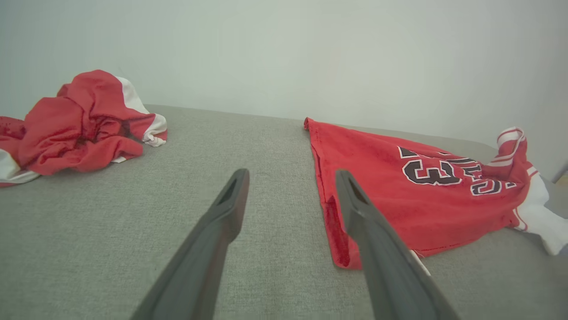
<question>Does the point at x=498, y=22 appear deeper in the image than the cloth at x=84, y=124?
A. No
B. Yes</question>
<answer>B</answer>
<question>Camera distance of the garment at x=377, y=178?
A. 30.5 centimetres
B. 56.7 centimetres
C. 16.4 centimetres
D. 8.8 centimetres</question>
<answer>A</answer>
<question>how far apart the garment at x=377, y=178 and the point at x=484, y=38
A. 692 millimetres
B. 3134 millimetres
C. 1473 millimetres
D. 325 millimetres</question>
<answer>A</answer>
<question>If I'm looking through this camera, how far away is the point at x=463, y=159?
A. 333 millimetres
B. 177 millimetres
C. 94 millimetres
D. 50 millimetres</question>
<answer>A</answer>
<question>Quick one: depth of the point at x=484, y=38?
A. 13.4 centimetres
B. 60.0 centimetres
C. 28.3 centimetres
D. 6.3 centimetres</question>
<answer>B</answer>
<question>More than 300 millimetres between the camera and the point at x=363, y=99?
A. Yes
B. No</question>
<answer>A</answer>
